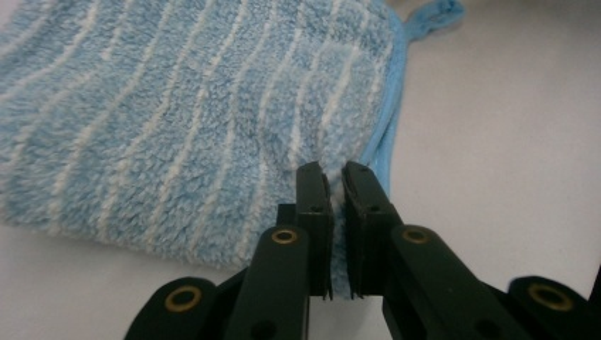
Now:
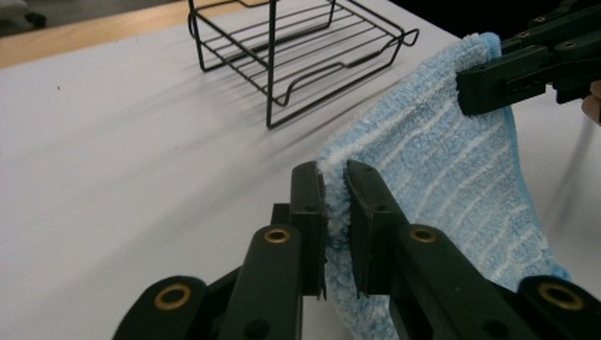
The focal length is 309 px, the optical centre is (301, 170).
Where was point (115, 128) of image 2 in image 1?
out of view
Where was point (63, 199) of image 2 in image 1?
out of view
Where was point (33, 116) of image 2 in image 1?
out of view
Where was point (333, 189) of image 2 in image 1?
moved
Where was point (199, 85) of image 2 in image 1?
out of view
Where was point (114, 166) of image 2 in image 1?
out of view
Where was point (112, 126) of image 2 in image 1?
out of view
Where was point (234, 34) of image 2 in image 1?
out of view
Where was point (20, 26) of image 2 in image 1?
out of view
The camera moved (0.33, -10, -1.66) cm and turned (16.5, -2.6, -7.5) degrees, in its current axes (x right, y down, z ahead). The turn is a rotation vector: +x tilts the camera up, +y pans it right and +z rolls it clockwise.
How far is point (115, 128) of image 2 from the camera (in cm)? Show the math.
Match in image 1: out of view, so can't triangulate
Depth by eye ≈ 26.2 cm
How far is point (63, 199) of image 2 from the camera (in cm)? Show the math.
Match in image 1: out of view, so can't triangulate
Depth by eye ≈ 21.5 cm
